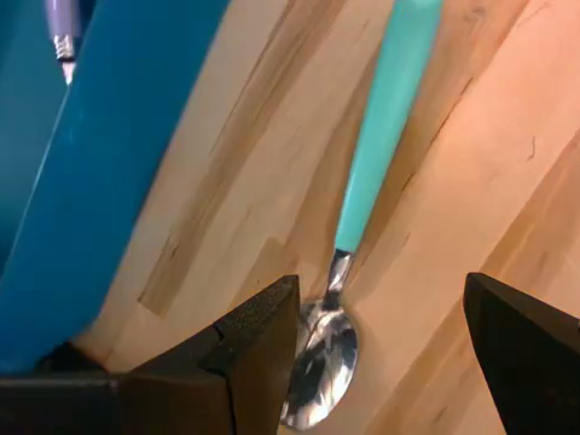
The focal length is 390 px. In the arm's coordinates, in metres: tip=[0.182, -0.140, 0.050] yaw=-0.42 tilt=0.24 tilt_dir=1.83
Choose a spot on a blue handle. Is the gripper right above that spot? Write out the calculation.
Blue handle: pixel (411, 28)
Going straight down, the gripper lands at: (392, 240)
Error right in the picture ≈ 0.007 m
Error up in the picture ≈ 0.085 m
Picture right, in the arm's axes = (cos(yaw), sin(yaw)) = (cos(-0.42), sin(-0.42)) = (0.913, -0.408)
Picture up, in the arm's axes = (-sin(yaw), cos(yaw)) = (0.408, 0.913)
Move = error right * picture right + error up * picture up = 0.007 * (0.913, -0.408) + 0.085 * (0.408, 0.913) = (0.041, 0.075) m
Target = tip + move = (0.182, -0.140) + (0.041, 0.075) = (0.223, -0.065) m
Length of the move = sqrt(0.041^2 + 0.075^2) = 0.085 m
Lined up (within 0.02 m)? 0.085 >= 0.02, so no
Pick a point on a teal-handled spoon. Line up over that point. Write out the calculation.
Teal-handled spoon: pixel (325, 363)
Going straight down, the gripper lands at: (392, 240)
Error right in the picture ≈ -0.028 m
Error up in the picture ≈ -0.053 m
Picture right, in the arm's axes = (cos(yaw), sin(yaw)) = (cos(-0.42), sin(-0.42)) = (0.913, -0.408)
Picture up, in the arm's axes = (-sin(yaw), cos(yaw)) = (0.408, 0.913)
Move = error right * picture right + error up * picture up = -0.028 * (0.913, -0.408) + (-0.053) * (0.408, 0.913) = (-0.047, -0.037) m
Target = tip + move = (0.182, -0.140) + (-0.047, -0.037) = (0.135, -0.177) m
Length of the move = sqrt((-0.047)^2 + (-0.037)^2) = 0.060 m
Lined up already (within 0.02 m)? 0.060 >= 0.02, so no
